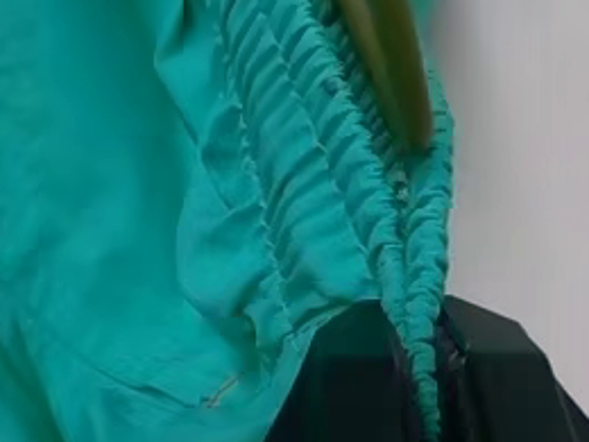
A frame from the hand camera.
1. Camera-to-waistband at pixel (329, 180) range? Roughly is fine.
about 10 cm
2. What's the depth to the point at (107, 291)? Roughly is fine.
about 18 cm
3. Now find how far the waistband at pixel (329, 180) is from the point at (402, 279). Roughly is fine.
about 2 cm
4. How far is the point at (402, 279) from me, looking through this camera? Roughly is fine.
about 9 cm
